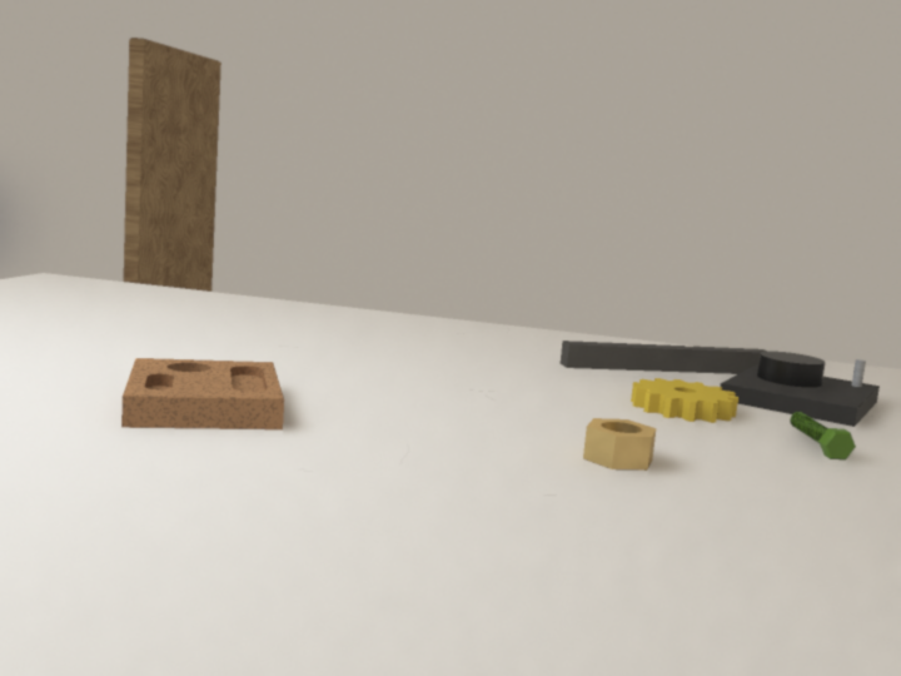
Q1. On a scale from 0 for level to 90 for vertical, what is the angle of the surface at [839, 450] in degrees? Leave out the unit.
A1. 90

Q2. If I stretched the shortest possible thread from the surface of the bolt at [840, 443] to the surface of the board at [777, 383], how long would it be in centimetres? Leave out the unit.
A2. 4

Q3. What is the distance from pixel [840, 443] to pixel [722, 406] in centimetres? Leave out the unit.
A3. 7

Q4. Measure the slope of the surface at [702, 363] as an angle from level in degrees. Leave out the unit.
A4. 90

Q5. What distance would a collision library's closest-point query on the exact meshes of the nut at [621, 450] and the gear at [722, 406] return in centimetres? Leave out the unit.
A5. 7

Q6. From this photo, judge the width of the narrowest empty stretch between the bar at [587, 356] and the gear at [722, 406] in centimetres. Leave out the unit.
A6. 6

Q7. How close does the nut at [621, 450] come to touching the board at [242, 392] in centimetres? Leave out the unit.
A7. 12

